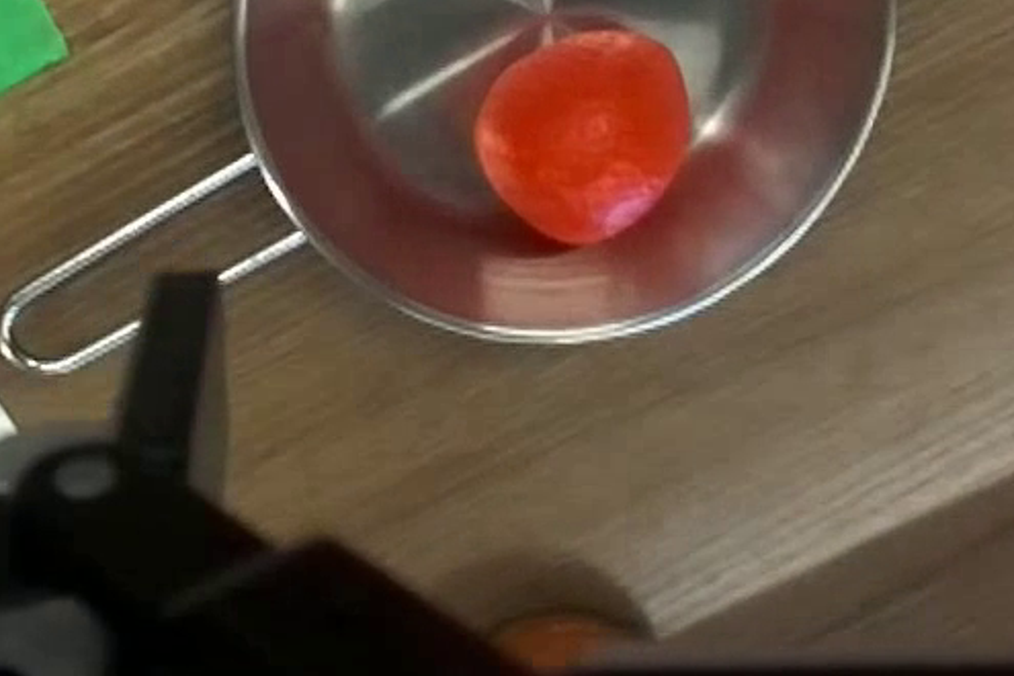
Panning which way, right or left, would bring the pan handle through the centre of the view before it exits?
left

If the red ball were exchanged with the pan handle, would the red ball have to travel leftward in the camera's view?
yes

